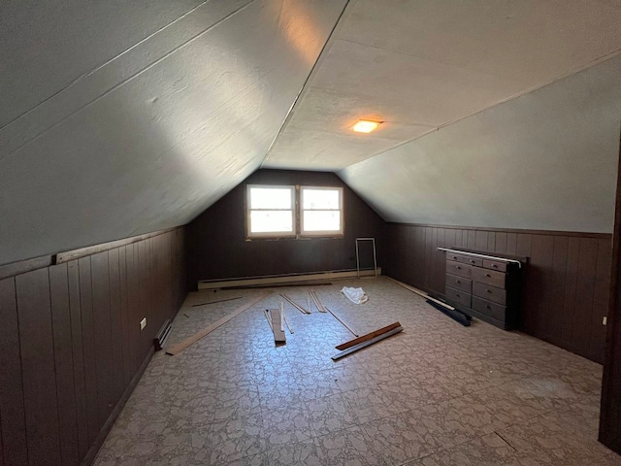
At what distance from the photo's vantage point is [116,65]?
0.61 meters

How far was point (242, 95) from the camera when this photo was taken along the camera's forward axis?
133 centimetres

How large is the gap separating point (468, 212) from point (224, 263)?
4142mm

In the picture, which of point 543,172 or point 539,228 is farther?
point 539,228

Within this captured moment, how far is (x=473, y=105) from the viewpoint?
202 centimetres

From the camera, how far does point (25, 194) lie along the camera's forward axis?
754mm

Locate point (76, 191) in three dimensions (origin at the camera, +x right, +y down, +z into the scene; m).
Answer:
(-0.89, -0.16, 0.96)

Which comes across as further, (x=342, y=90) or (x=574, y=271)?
(x=574, y=271)

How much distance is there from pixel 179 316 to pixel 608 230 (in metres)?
4.81

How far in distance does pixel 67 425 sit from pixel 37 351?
466 millimetres

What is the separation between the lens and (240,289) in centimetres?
477

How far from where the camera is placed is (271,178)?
500 centimetres

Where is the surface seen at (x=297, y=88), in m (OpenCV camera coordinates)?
(-0.09, -1.00, 1.77)

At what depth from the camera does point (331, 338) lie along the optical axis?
9.46 ft

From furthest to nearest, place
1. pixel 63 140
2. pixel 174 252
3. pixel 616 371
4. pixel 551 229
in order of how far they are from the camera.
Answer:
pixel 174 252 → pixel 551 229 → pixel 616 371 → pixel 63 140

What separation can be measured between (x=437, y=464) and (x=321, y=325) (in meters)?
1.89

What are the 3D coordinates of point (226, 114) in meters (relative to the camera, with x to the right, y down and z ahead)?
(-0.47, -0.66, 1.42)

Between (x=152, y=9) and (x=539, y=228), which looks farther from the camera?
(x=539, y=228)

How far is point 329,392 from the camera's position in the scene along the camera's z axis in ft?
6.51

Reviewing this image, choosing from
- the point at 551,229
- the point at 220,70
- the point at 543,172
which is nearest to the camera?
the point at 220,70

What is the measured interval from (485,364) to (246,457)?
218cm

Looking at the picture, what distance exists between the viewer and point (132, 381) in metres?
2.01

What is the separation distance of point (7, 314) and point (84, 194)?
0.52m
